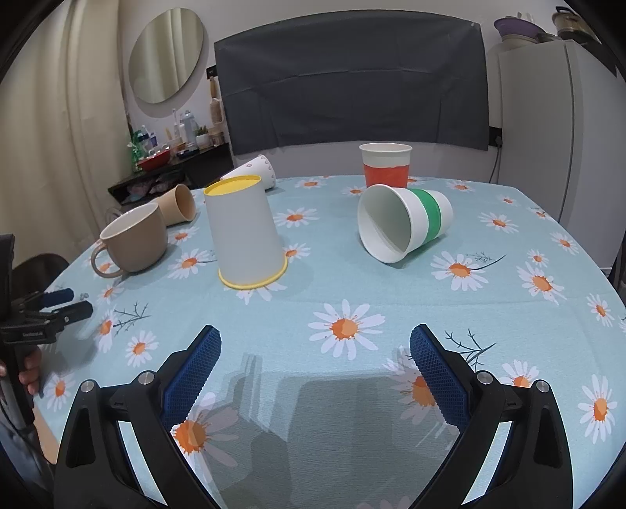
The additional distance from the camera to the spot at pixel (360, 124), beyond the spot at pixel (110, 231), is 0.583 m.
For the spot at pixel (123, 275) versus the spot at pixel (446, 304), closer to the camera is the spot at pixel (446, 304).
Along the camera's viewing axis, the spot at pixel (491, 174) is 0.799 m out.
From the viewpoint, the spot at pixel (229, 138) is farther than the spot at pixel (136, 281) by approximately 0.740 m.
